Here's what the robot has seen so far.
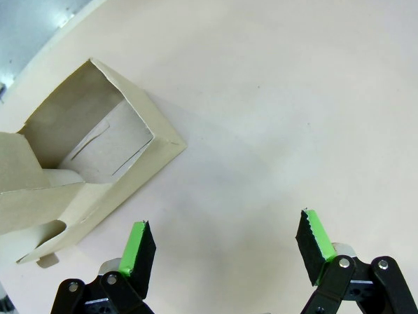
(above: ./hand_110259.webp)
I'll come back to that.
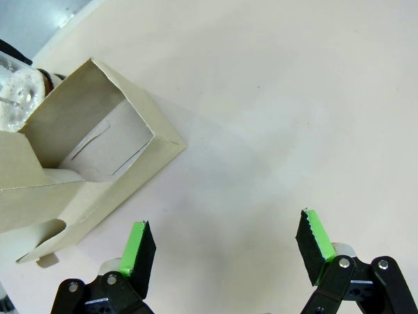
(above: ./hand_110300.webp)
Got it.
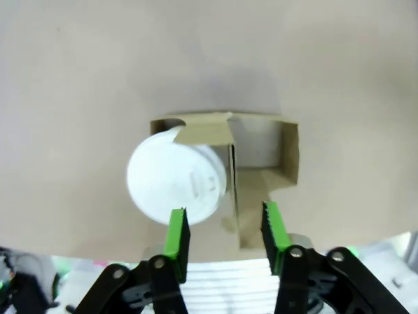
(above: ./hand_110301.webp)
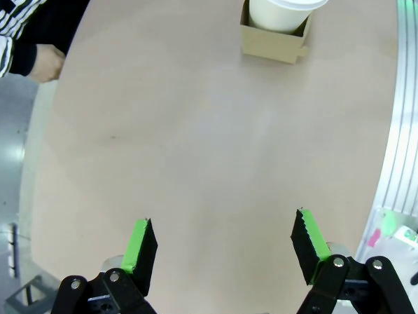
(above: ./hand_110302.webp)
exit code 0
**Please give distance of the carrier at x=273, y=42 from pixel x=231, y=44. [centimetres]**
My estimate is 8.8 centimeters.

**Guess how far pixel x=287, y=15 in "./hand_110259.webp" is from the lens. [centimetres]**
About 23.7 centimeters.

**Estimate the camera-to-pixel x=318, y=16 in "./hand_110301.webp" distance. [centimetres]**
Close to 33.1 centimeters.

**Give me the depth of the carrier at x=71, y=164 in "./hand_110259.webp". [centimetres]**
That's 26.2 centimeters.

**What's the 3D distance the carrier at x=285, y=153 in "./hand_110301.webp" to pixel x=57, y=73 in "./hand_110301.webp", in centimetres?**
About 39.6 centimeters apart.

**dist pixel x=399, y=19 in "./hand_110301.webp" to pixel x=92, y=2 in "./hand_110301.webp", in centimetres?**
Approximately 53.7 centimeters.

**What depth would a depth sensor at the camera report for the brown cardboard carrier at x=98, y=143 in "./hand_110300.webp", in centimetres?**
Close to 25.9 centimeters.

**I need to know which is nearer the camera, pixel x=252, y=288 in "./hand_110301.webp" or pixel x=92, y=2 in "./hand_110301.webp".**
Pixel x=92, y=2 in "./hand_110301.webp" is nearer the lens.

